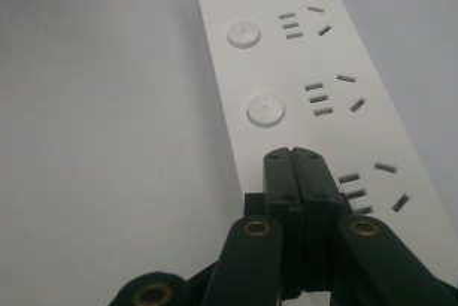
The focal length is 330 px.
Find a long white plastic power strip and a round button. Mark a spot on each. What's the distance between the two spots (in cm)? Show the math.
Long white plastic power strip: at (306, 99), depth: about 13.3 cm
Round button: at (266, 108), depth: about 13.1 cm
Gap across the image: about 1.7 cm
Depth gap = 13.3 - 13.1 = 0.2 cm
Total distance = sqrt(gap across the image^2 + depth gap^2) = sqrt(1.7^2 + 0.2^2) = 1.7 cm
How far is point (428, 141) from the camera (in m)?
0.16
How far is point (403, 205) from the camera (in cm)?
11.2
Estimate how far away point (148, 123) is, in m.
0.17
